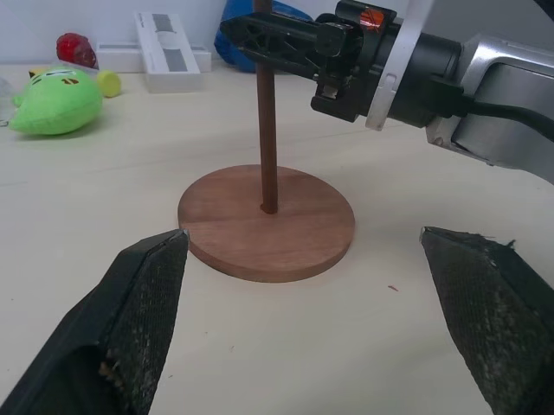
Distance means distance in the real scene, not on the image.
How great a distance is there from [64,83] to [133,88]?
7.01 inches

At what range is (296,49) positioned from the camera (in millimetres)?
180

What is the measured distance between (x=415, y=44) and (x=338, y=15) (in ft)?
0.137

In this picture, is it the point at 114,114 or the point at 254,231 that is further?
the point at 114,114

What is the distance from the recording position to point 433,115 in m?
0.182

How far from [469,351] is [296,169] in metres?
0.286

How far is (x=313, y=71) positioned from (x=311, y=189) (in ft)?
0.442

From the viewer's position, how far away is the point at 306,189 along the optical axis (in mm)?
303

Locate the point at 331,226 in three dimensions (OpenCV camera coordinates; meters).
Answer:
(0.042, 0.013, 0.265)

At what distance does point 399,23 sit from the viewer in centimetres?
17.4

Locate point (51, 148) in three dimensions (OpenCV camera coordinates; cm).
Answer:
(-22.4, -6.0, 33.5)

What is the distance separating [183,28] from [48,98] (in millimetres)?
388

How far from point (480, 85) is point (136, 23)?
573 mm

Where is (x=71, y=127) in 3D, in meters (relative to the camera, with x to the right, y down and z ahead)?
(-0.212, -0.084, 0.349)

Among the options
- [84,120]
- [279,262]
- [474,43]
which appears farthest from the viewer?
[84,120]

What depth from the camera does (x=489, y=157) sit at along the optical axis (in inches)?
6.77

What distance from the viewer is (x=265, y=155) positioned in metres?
0.243

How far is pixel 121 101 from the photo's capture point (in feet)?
1.512

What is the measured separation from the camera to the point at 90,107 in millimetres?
356

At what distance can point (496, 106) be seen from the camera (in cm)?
15.0

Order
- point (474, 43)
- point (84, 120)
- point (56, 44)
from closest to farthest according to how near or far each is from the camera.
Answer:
point (474, 43)
point (84, 120)
point (56, 44)

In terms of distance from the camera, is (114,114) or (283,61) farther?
(114,114)

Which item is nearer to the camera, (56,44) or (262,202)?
(262,202)
